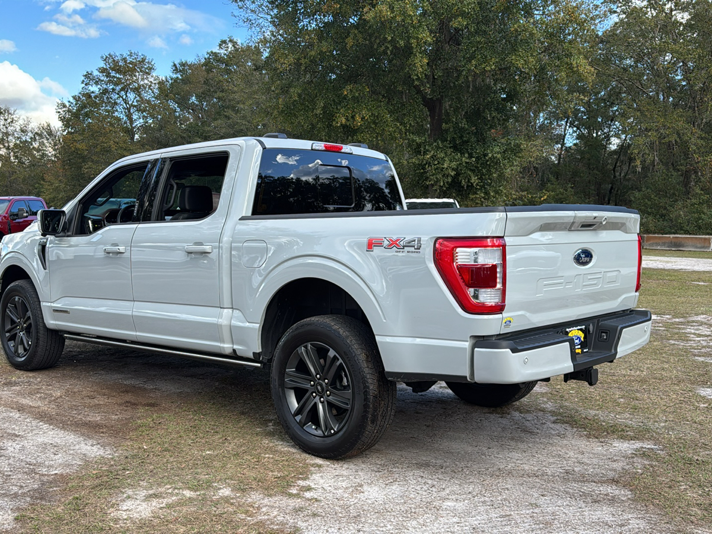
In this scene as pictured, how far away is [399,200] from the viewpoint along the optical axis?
20.5 feet

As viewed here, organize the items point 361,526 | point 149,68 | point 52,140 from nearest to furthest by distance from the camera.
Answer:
point 361,526 < point 149,68 < point 52,140

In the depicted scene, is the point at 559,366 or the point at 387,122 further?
the point at 387,122

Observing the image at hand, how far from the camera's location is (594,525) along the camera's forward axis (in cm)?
353

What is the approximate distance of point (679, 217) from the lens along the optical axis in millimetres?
33513

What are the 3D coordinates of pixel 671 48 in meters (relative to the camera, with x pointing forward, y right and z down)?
(32.81, 14.04, -9.71)

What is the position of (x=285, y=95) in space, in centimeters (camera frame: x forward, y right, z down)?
(2440, -235, -573)

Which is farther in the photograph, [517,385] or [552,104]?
[552,104]

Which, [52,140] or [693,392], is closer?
[693,392]

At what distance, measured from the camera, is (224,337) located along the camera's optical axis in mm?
5022

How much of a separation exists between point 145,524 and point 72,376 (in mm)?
3585

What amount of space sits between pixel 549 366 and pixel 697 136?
34389 mm

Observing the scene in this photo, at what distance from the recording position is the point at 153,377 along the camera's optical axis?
6.72 metres

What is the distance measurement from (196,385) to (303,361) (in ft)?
6.87

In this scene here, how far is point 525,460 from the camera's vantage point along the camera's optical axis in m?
4.55

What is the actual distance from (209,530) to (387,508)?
35.4 inches

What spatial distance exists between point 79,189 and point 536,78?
4224 cm

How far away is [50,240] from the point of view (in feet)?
21.3

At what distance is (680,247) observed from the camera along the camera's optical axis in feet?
103

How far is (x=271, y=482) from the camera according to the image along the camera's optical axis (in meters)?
4.03

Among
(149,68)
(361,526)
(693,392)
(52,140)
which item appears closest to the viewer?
(361,526)

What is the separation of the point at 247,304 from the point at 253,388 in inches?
63.4

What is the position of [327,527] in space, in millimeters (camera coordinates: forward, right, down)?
(3451, -134, 1233)
